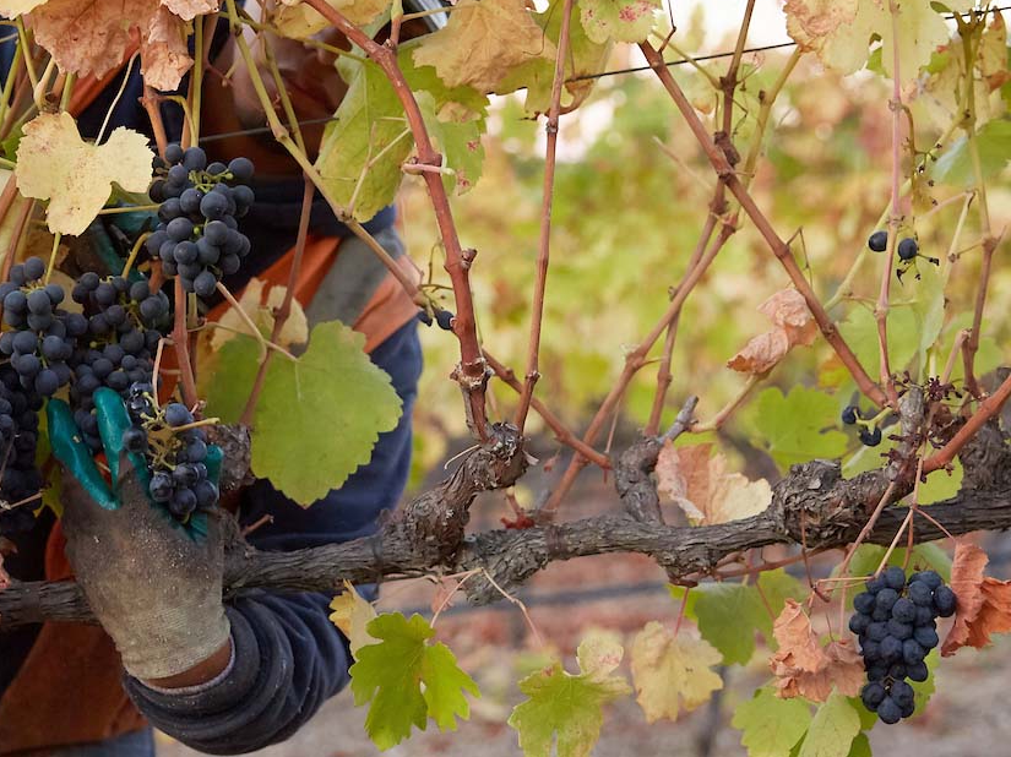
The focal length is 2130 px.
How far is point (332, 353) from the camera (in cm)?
132.9
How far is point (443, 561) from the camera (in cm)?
128.1
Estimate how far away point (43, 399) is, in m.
1.220
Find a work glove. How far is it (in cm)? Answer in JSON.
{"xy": [139, 550], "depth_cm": 128.0}
